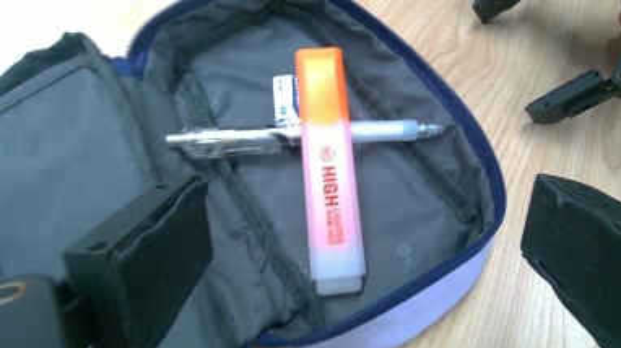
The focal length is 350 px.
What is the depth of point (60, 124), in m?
0.172
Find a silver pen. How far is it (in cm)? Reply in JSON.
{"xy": [204, 142], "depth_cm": 18.2}
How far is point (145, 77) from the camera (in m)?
0.197
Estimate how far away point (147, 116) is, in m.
0.182
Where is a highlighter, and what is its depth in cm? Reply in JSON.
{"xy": [334, 223], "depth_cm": 16.2}
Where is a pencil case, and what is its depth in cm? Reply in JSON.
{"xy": [95, 106], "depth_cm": 17.2}
